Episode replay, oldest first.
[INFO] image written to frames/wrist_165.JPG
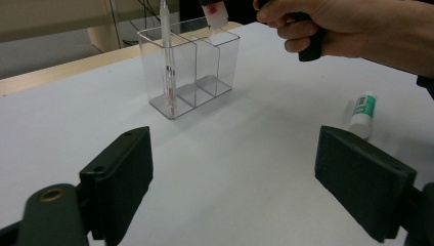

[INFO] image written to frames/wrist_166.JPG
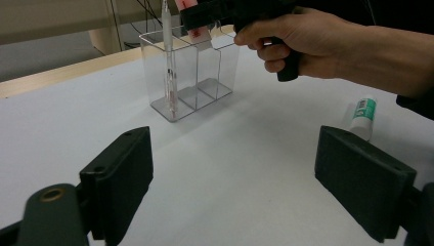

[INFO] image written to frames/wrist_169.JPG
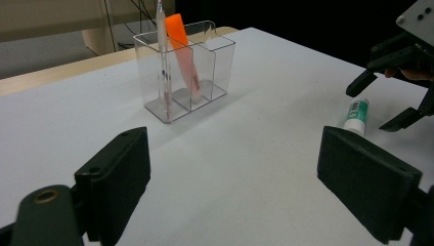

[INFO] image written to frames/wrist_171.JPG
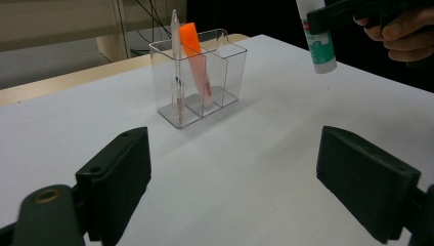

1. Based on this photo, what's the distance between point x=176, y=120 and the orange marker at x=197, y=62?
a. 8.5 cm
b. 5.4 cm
a
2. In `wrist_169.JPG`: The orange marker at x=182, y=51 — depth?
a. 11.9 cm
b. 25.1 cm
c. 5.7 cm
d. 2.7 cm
b
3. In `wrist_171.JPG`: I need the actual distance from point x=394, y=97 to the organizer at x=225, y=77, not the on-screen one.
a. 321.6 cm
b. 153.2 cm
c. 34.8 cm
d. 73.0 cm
c
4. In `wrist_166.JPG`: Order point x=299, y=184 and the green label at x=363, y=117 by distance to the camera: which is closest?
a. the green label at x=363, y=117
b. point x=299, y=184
b
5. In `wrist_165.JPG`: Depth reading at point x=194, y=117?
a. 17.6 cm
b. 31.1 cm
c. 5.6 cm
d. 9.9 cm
b
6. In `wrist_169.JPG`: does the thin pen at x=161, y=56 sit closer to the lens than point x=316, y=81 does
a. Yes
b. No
a
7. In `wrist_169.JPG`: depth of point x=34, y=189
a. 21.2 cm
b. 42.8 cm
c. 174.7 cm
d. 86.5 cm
a
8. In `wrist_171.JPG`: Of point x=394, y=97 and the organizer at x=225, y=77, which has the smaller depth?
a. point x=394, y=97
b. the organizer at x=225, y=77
b
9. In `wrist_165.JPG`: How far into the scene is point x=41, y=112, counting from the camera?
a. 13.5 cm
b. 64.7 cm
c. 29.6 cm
c
